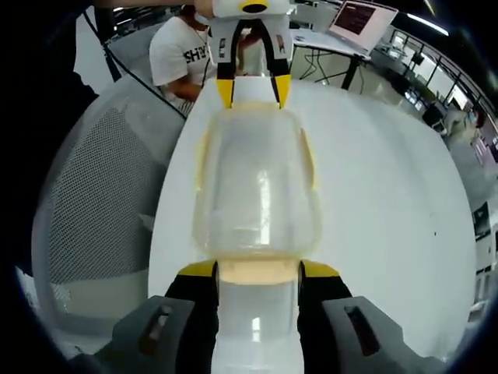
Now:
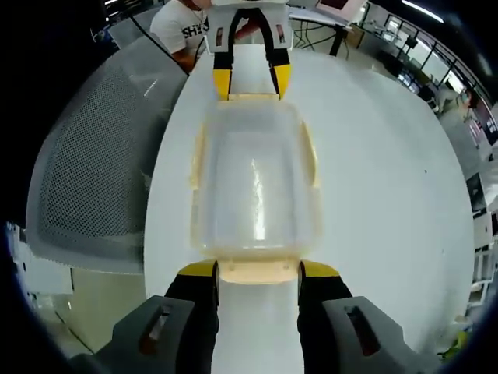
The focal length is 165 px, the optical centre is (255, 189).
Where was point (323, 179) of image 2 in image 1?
hidden
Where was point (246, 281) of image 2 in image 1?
moved
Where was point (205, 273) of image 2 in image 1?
on the gripper
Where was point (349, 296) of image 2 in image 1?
on the gripper
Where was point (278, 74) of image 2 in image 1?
moved
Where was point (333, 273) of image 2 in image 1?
on the gripper
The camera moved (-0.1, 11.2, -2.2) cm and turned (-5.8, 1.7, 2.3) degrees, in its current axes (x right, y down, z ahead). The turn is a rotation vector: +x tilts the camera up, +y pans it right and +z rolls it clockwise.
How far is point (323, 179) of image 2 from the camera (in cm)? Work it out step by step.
In image 1: hidden, so can't triangulate
Estimated depth ≈ 22.4 cm
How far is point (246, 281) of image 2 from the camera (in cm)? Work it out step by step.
In image 1: it moved, so can't triangulate
Estimated depth ≈ 11.3 cm
